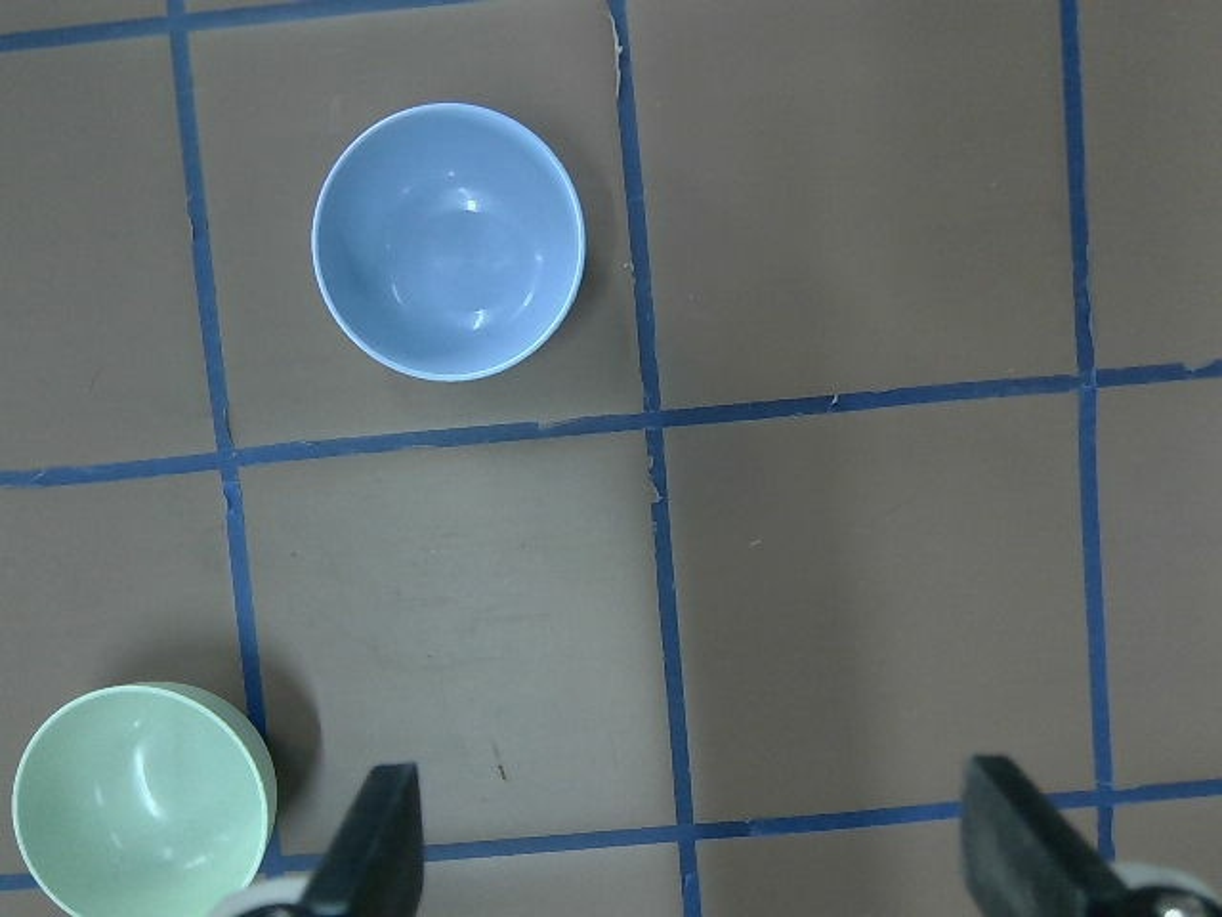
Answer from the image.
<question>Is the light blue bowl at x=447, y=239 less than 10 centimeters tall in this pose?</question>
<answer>Yes</answer>
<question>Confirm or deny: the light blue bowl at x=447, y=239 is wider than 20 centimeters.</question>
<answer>No</answer>
